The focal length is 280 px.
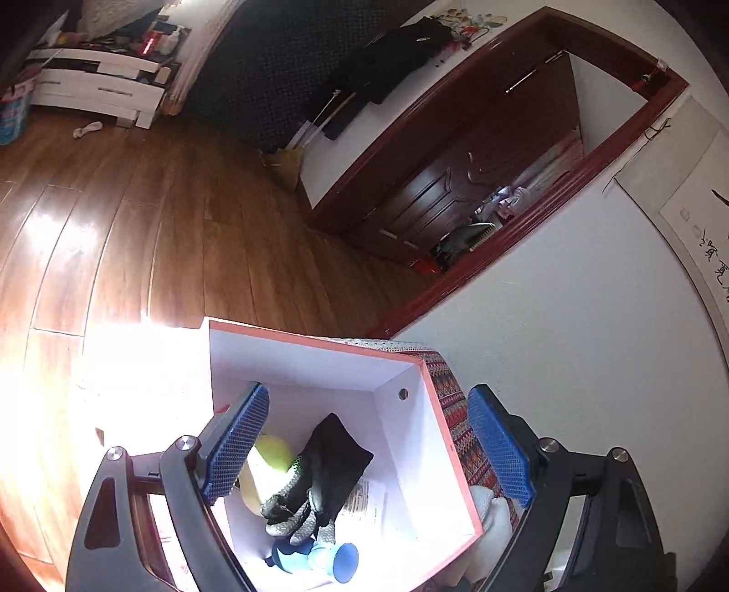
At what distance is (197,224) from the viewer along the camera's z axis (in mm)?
964

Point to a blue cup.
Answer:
(342,560)

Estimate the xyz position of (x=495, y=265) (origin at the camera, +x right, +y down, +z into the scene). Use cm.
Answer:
(41.0, -13.1, 79.8)

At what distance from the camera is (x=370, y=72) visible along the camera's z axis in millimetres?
1166

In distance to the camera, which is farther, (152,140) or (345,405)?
(152,140)

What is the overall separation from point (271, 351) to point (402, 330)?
2.520ft

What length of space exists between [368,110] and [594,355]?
158.4cm

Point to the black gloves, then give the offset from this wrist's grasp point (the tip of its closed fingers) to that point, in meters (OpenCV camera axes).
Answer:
(328, 460), offset (-0.041, 0.149, 0.173)

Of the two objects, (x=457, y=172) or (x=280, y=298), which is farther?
(x=457, y=172)

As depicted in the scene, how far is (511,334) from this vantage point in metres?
0.74

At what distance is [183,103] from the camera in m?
1.14

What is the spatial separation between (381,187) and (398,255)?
65.2 cm

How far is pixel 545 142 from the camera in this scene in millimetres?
1385

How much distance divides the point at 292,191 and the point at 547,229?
58.67 inches

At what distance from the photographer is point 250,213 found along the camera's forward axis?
1.24 m

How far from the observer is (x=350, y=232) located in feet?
5.43

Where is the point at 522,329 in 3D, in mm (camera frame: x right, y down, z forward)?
(459, 60, 716)

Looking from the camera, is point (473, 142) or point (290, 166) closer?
point (473, 142)

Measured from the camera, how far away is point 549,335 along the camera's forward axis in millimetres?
658
